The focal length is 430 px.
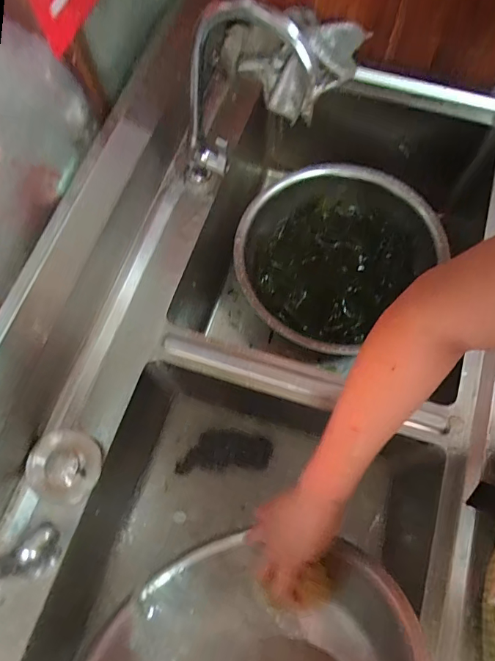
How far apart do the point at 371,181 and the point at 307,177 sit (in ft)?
0.420

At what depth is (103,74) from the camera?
23.45 inches

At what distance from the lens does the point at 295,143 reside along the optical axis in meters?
0.903

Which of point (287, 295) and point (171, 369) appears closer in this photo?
point (171, 369)

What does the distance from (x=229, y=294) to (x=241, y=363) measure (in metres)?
0.310

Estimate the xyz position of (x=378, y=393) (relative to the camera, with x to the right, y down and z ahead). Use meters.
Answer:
(0.121, 0.059, 0.393)

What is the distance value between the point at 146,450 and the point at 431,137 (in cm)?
81.6

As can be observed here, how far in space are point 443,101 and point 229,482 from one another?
31.23 inches

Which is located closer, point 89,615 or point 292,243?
point 89,615

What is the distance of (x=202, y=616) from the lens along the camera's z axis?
1.703 feet

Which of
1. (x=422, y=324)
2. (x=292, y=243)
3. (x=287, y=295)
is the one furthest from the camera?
(x=292, y=243)

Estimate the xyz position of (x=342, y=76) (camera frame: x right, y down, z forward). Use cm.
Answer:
(16.9, -44.6, 77.9)

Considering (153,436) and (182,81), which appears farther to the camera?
(153,436)

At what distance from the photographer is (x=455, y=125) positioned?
815 millimetres

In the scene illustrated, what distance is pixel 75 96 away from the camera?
0.511 metres

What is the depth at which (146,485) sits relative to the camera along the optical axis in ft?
2.415

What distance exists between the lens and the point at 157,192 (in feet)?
2.178

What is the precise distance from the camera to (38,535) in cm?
45.0

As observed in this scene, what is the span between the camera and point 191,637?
1.657 feet

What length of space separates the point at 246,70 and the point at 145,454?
703 mm

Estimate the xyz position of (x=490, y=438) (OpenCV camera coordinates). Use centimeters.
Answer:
(31.7, 14.0, 54.7)

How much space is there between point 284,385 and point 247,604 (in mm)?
288

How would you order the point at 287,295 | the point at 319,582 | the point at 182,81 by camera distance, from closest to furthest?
1. the point at 319,582
2. the point at 182,81
3. the point at 287,295
